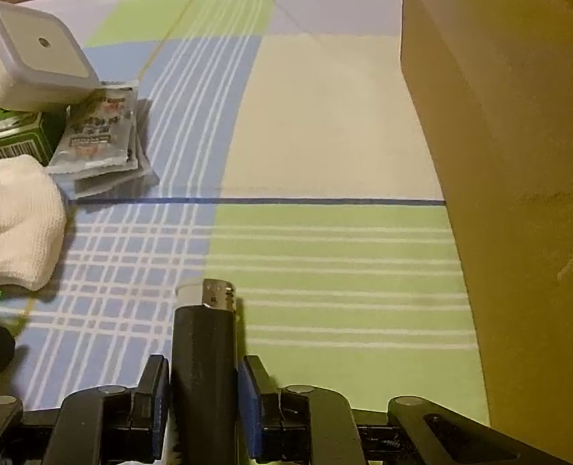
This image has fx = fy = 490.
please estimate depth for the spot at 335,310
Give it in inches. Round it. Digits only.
8
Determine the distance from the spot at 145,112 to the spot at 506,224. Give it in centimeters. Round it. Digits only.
22
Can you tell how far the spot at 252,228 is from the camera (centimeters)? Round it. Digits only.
22
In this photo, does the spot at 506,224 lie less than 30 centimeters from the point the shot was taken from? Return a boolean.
True
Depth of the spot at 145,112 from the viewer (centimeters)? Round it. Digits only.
29
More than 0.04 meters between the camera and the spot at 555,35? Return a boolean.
True
